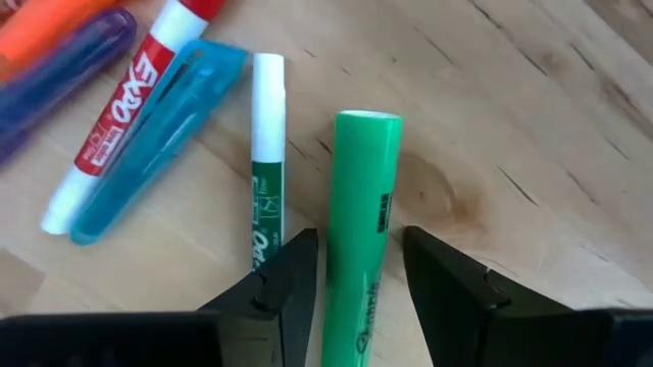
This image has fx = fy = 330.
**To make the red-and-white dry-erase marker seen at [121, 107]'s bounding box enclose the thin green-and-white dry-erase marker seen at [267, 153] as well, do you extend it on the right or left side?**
Right.

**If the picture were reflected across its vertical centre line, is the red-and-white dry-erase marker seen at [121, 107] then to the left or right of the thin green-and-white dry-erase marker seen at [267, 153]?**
Right.

